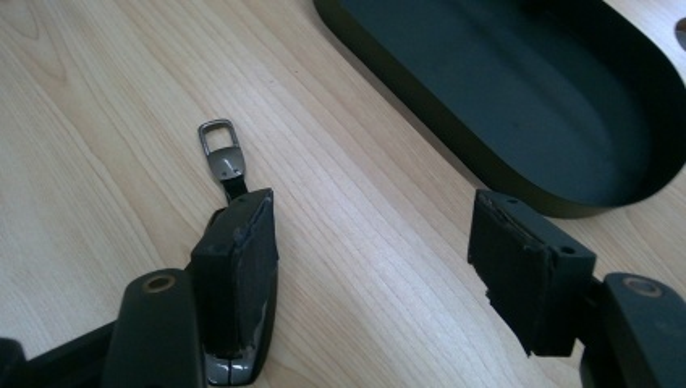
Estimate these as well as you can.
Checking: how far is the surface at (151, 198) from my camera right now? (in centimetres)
20.6 cm
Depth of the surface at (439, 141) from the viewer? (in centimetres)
23.5 cm
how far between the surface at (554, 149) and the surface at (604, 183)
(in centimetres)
3.9 cm
